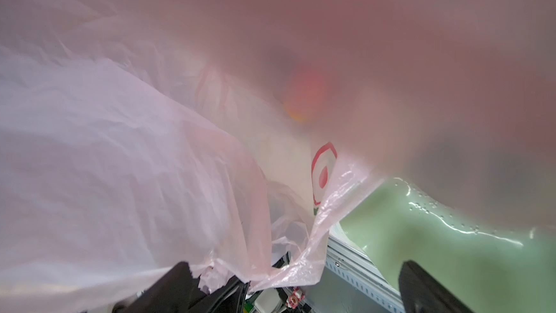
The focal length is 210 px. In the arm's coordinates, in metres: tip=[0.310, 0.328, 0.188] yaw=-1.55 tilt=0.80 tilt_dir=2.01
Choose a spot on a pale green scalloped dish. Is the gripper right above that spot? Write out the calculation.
Pale green scalloped dish: pixel (426, 246)
Going straight down, the gripper lands at: (427, 108)
Offset right in the picture ~ 0.060 m
Offset up in the picture ~ -0.132 m
Picture right, in the arm's axes = (cos(yaw), sin(yaw)) = (cos(-1.55), sin(-1.55)) = (0.021, -1.000)
Picture up, in the arm's axes = (-sin(yaw), cos(yaw)) = (1.000, 0.021)
Move = offset right * picture right + offset up * picture up = 0.060 * (0.021, -1.000) + (-0.132) * (1.000, 0.021) = (-0.131, -0.063) m
New position = tip + move = (0.310, 0.328) + (-0.131, -0.063) = (0.179, 0.265) m
Length of the move = sqrt((-0.131)**2 + (-0.063)**2) = 0.145 m
Lined up (within 0.02 m)? 0.145 >= 0.02, so no
